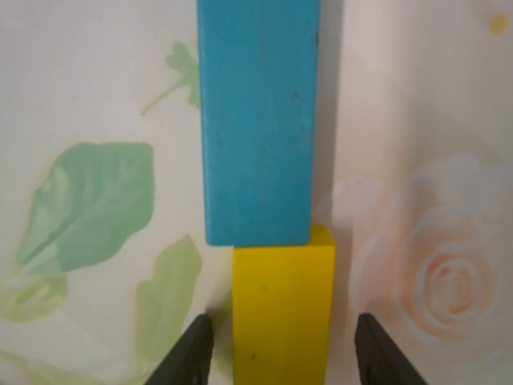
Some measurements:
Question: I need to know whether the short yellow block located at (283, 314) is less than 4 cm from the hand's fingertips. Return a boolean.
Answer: True

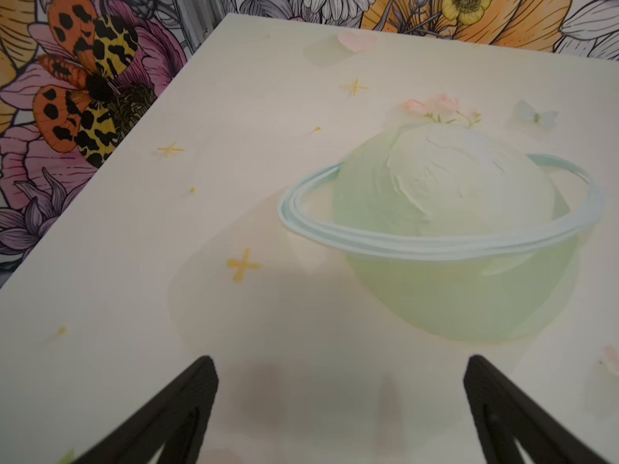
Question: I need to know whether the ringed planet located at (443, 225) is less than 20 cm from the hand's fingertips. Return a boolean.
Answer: True

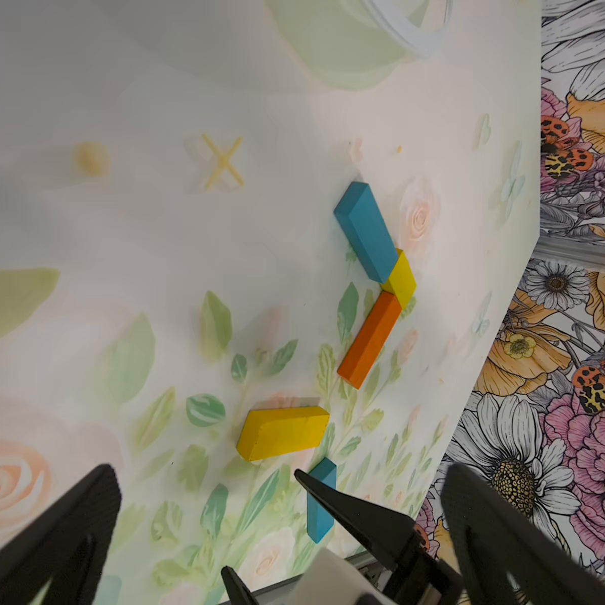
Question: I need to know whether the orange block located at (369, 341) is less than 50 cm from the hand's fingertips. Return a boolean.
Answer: True

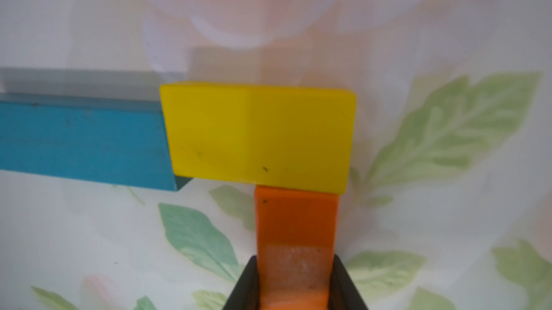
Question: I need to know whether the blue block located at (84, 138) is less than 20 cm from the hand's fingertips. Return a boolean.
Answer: True

